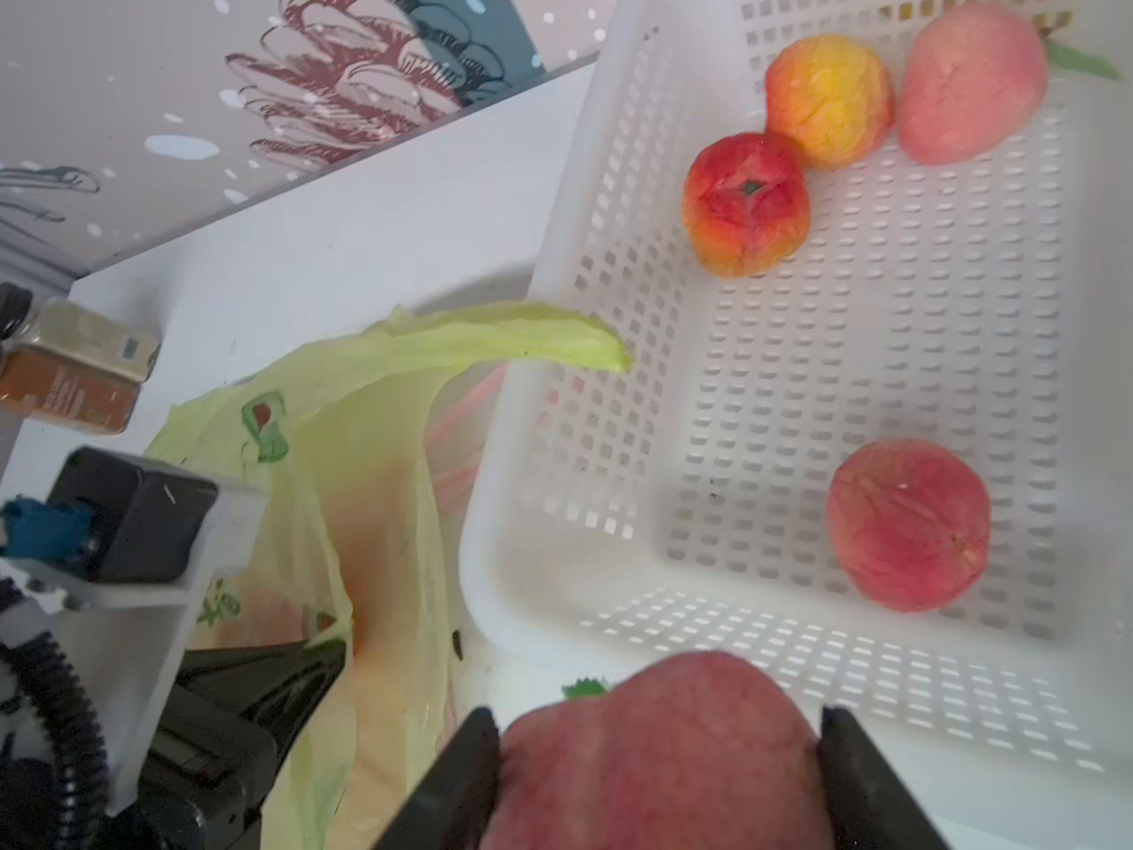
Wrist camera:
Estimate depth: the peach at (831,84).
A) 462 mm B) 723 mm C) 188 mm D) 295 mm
D) 295 mm

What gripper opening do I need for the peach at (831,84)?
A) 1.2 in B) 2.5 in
B) 2.5 in

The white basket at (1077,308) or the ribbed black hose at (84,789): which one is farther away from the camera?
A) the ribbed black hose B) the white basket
B) the white basket

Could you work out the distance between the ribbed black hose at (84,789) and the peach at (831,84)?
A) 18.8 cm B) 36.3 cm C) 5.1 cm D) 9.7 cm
B) 36.3 cm

